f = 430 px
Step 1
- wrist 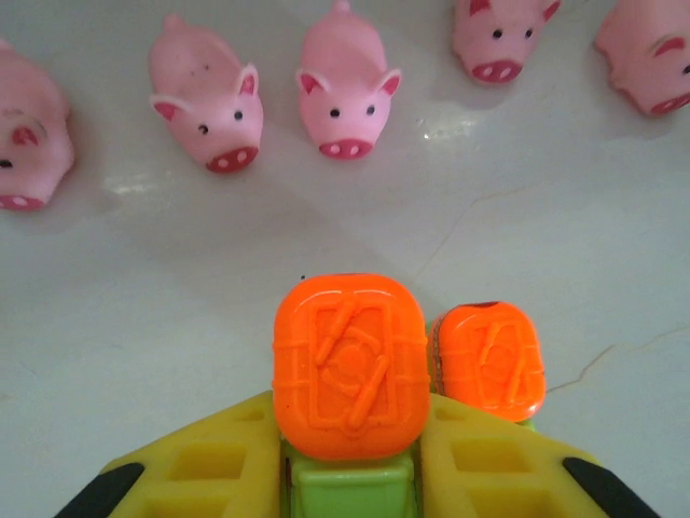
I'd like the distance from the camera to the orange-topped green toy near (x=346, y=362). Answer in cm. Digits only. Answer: 6.6
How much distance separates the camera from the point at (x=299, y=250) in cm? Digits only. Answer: 14.1
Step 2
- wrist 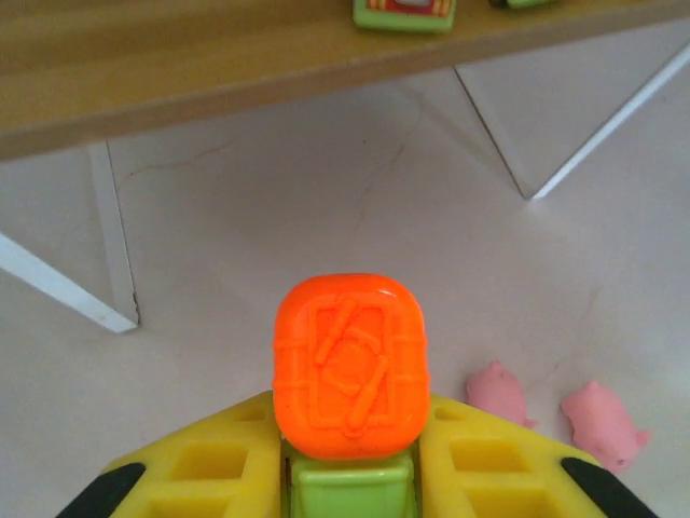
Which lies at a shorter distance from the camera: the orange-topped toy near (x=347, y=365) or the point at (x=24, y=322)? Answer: orange-topped toy near (x=347, y=365)
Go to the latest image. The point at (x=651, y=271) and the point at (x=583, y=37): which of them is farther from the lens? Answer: point at (x=651, y=271)
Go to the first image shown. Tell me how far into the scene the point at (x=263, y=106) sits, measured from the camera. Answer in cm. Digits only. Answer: 15.4
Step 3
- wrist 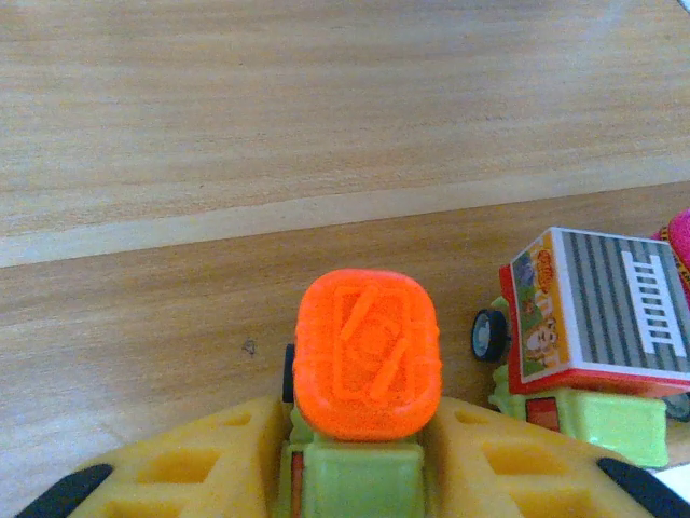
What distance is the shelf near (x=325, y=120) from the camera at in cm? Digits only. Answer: 13.7
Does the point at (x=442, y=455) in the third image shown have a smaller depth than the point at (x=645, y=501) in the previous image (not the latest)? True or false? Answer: True
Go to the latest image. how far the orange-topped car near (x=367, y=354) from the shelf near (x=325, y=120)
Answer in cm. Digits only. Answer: 9.3
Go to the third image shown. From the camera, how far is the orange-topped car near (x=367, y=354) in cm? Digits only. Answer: 6.7
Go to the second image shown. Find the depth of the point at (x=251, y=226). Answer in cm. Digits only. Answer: 27.9
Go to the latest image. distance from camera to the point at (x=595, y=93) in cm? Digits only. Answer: 15.7
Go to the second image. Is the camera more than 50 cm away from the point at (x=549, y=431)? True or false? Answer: False
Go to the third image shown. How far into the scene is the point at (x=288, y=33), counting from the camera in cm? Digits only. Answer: 15.3
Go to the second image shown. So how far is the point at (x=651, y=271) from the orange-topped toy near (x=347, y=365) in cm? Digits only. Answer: 31.6
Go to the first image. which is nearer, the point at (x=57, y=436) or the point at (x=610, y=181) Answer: point at (x=57, y=436)
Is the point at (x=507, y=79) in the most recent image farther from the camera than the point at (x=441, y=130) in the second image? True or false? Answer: False
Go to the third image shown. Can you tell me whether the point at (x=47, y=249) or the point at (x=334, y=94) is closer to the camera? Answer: point at (x=47, y=249)
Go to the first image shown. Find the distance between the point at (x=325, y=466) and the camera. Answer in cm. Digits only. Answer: 6.7
